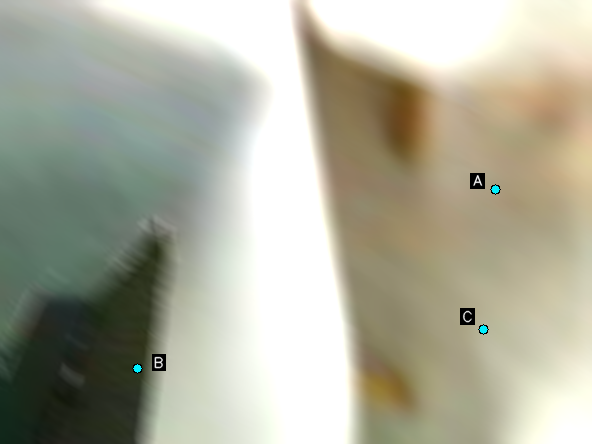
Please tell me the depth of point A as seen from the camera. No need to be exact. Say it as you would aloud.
Seventy-nine centimetres
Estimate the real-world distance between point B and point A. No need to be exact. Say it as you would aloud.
Seventy-three centimetres
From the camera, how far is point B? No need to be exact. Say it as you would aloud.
Ten centimetres
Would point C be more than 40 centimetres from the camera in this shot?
Yep
